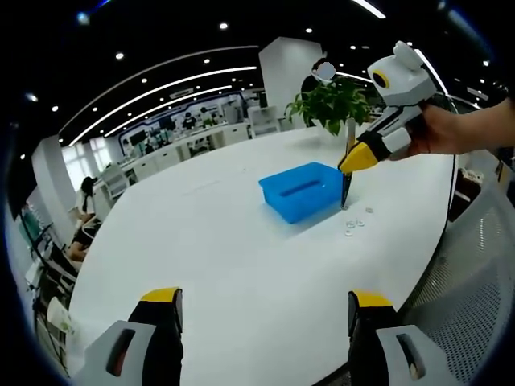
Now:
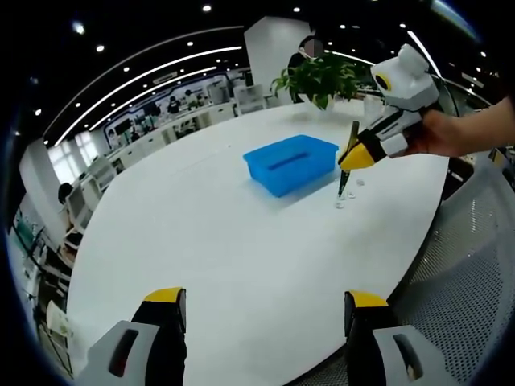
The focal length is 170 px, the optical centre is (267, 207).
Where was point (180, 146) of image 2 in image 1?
[194, 165]
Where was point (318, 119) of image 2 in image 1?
[330, 144]
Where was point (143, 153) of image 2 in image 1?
[157, 166]
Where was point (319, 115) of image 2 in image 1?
[332, 140]
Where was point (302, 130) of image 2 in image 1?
[315, 157]
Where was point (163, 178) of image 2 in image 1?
[178, 195]
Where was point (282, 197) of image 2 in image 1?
[295, 224]
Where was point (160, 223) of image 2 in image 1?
[174, 239]
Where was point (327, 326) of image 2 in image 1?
[331, 345]
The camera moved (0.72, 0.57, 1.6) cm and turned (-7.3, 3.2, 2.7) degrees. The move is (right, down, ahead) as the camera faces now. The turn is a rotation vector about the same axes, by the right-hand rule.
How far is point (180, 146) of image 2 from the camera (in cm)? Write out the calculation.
Match in image 1: (194, 165)
Lens distortion: too large to triangulate
Depth by eye ≈ 73.3 cm
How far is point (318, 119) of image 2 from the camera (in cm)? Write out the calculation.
Match in image 1: (330, 144)
Lens distortion: too large to triangulate
Depth by eye ≈ 68.2 cm
